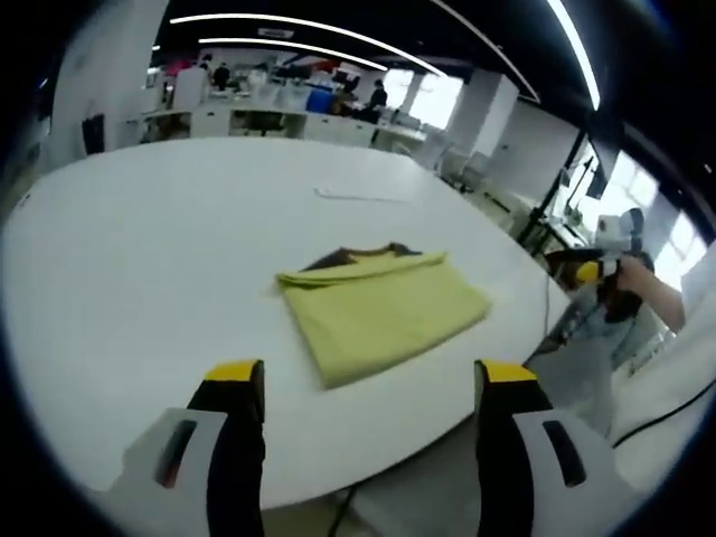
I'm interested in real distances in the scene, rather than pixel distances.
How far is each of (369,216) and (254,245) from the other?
0.987 feet

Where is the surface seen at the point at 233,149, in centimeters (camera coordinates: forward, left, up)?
(71.7, 50.8, 42.8)

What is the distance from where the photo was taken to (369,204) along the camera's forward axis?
0.645 meters

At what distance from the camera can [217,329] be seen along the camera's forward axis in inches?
9.69

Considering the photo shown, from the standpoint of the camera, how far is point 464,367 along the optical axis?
0.318m

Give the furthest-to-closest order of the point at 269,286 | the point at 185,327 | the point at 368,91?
the point at 368,91 > the point at 269,286 > the point at 185,327

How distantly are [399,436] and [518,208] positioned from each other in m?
2.442

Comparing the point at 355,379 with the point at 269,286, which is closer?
the point at 355,379

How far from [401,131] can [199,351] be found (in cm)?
333.3

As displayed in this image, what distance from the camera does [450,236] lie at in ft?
2.134

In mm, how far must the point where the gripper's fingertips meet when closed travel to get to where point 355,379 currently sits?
164

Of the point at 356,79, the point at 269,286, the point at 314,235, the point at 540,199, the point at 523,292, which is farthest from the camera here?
the point at 356,79

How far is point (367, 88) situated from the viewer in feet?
22.328

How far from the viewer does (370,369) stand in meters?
0.272

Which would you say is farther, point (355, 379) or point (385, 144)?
point (385, 144)

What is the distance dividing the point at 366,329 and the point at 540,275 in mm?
718

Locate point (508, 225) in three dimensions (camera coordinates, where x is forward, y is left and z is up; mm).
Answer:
(2153, -1470, 390)

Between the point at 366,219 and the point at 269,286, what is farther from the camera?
the point at 366,219

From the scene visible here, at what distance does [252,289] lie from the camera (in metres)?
0.313

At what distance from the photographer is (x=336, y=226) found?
1.657 feet

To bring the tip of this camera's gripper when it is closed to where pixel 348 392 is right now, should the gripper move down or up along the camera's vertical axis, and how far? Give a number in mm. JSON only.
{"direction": "down", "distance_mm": 99}

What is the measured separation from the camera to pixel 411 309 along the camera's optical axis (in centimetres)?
37.7

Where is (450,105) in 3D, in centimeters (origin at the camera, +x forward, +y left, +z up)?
(524.3, -228.2, 434.6)

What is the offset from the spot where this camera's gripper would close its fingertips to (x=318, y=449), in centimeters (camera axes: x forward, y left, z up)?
(5.8, 4.8, -13.9)

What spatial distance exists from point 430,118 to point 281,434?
24.634 ft

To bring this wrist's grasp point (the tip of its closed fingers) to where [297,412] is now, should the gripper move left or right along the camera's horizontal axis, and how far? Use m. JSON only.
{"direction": "left", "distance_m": 0.073}

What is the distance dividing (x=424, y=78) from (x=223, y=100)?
6.555 metres
